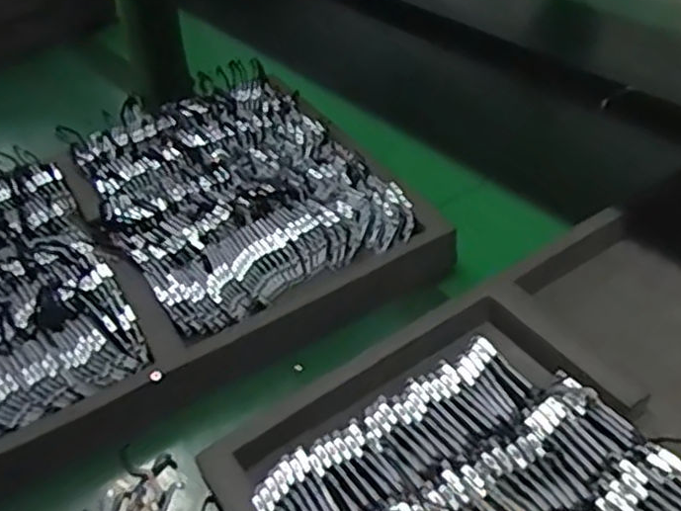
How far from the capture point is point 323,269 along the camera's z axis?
528 mm

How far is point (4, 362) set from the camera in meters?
0.454

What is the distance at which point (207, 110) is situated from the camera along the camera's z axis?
64.7 cm

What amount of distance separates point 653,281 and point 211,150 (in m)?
0.354

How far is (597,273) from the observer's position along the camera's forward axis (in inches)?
19.80

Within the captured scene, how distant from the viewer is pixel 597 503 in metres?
0.357

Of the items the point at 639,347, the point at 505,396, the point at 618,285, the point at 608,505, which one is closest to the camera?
the point at 608,505

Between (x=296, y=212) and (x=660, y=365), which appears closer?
(x=660, y=365)

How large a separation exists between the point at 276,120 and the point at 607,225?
0.288m

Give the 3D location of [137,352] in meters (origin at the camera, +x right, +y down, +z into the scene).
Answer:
(-0.133, 0.063, 0.465)

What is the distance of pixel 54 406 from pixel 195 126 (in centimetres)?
29.3

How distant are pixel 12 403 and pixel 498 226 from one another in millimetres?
406

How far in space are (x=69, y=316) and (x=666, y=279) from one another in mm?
404

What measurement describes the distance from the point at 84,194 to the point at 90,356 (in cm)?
18.5

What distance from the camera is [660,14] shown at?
1.027 m

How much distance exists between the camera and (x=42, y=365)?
0.441 m

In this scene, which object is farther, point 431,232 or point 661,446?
point 431,232

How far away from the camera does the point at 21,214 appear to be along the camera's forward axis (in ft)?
1.854

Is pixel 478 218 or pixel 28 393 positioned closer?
pixel 28 393

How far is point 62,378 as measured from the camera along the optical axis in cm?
43.9

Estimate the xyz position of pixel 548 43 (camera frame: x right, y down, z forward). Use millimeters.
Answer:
(314, -324, 1098)

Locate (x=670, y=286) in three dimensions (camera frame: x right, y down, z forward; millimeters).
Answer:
(219, 20, 491)

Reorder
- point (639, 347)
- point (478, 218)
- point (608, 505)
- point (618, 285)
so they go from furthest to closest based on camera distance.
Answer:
point (478, 218) > point (618, 285) > point (639, 347) > point (608, 505)
